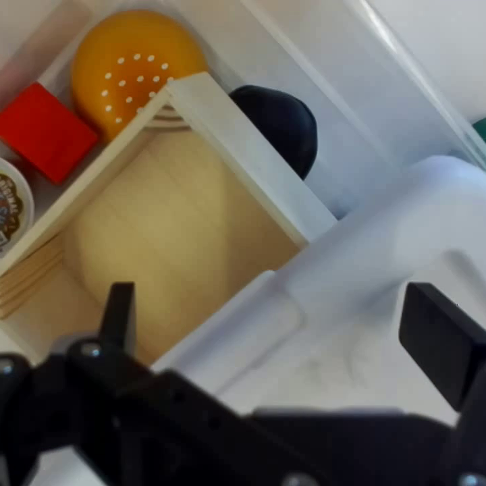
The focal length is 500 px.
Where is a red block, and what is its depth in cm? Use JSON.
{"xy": [39, 129], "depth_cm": 22.3}
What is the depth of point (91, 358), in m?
0.111
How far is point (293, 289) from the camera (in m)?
0.152
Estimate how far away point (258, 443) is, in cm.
7.7
